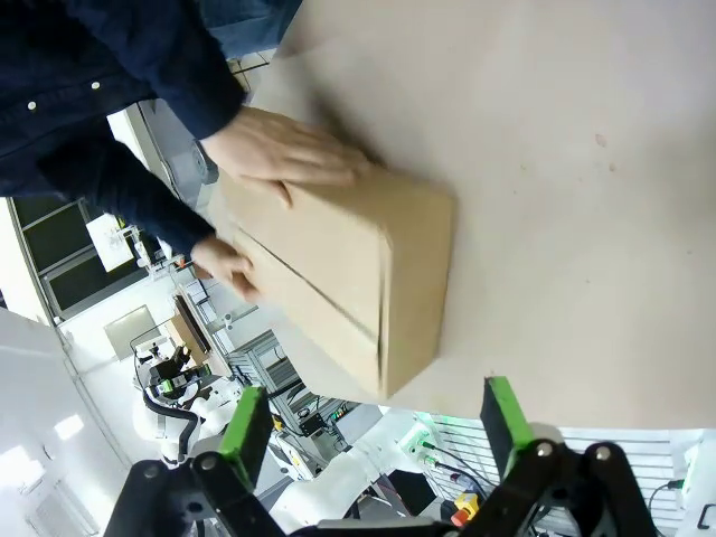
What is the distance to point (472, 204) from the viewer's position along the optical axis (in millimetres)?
406

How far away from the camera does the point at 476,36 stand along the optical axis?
0.297m

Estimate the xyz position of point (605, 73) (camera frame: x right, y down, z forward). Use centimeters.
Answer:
(18.2, -14.9, 22.5)

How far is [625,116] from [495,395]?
23.8cm

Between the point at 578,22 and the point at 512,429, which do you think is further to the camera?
the point at 578,22

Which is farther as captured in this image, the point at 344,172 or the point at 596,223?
the point at 344,172

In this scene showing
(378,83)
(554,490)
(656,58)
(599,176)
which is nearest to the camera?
(554,490)

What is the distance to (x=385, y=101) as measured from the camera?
43.5 cm

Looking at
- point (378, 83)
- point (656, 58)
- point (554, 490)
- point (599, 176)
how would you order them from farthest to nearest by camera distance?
point (378, 83)
point (599, 176)
point (656, 58)
point (554, 490)

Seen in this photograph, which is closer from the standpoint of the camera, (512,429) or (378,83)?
(512,429)

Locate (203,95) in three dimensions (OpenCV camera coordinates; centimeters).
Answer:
(-15.3, -19.1, 37.2)

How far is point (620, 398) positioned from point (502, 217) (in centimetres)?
22.9

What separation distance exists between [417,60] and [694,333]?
1.181ft

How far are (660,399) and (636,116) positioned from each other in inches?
10.36

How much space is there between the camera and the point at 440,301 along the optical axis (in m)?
0.499

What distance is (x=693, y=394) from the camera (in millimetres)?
266

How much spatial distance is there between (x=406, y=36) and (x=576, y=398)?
43.2 centimetres

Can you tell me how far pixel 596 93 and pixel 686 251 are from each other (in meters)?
0.136

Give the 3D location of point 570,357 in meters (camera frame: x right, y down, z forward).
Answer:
(0.233, 0.081, 0.389)

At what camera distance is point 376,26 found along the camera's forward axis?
1.244 feet

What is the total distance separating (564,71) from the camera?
0.252 meters

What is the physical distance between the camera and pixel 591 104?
249mm

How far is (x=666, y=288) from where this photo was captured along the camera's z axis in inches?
10.23
